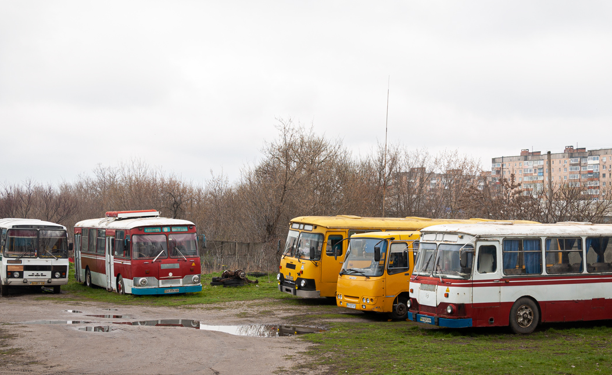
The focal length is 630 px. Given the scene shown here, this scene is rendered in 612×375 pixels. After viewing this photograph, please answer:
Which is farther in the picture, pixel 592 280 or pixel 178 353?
pixel 592 280

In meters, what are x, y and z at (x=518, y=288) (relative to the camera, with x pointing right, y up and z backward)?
(5.01, -2.38, -14.82)

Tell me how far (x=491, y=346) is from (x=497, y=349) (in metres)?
0.36

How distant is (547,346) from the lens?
43.5ft

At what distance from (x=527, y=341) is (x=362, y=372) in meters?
5.03

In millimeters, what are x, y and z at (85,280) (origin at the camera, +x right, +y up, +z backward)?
(-9683, -4087, -28589)

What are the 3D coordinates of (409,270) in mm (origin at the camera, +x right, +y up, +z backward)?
(2935, -2361, -17917)

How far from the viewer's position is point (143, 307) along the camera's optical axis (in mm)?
20909

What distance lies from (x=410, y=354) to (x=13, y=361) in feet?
24.2

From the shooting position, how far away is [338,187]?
129 ft

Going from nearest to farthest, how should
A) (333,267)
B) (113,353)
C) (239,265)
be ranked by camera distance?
(113,353), (333,267), (239,265)

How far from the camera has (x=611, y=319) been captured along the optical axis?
16519 millimetres

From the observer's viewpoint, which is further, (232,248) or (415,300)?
(232,248)

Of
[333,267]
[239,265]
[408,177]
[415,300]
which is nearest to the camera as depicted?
[415,300]

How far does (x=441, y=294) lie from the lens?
47.8 ft

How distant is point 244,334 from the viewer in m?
15.5

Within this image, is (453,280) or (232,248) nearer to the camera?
(453,280)

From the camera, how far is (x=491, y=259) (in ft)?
48.0

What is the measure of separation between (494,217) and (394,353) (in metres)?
23.5

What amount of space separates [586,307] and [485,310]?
121 inches

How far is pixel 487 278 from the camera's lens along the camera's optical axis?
1450cm

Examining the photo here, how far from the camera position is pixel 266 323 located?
17570 mm

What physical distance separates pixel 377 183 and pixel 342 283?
22.2 metres
